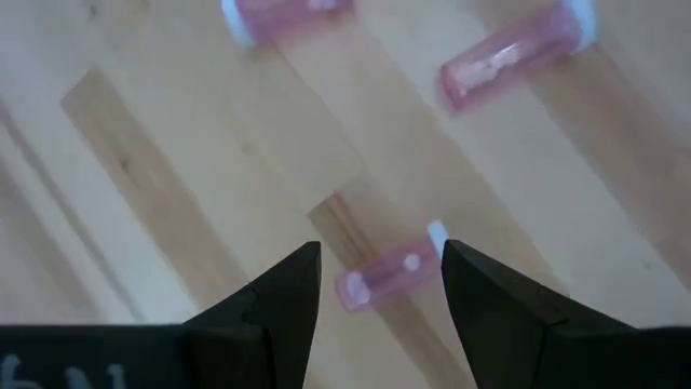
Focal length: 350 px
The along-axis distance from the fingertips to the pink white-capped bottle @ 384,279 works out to 2 inches.
